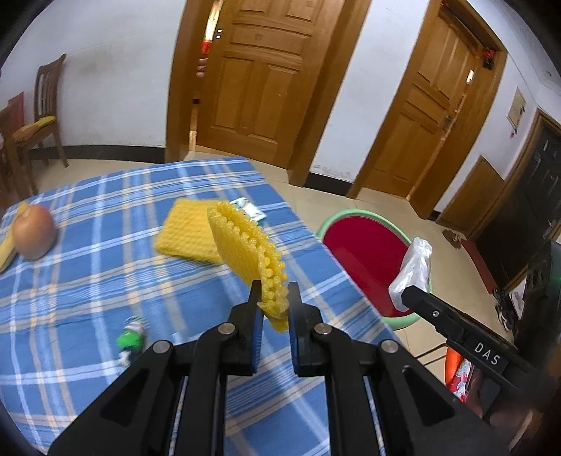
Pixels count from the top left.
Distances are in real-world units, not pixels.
A straight line from the point at 152,109 to the point at 217,115 would be 51.7 centimeters long.
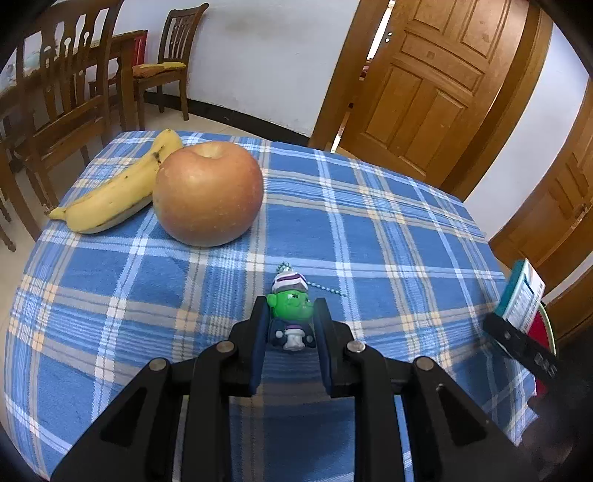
A straight line from the point at 421,102 to the point at 371,260 would be 142.0 centimeters long.
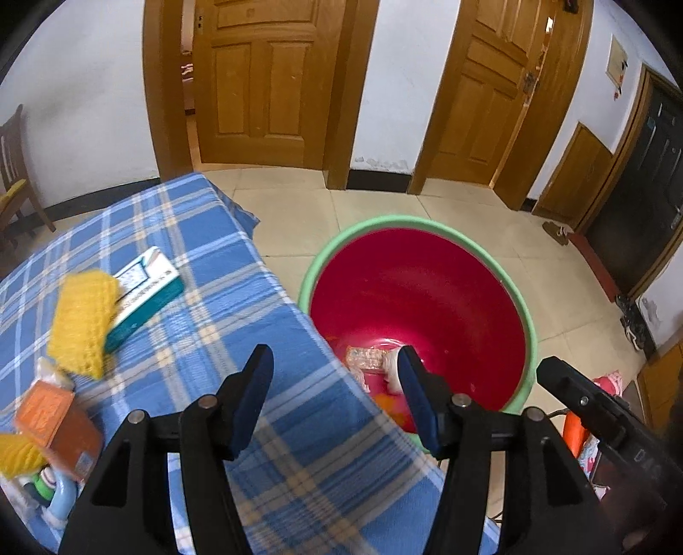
A straight line from the point at 294,116 to the point at 277,168 would be 32.6 centimeters long.
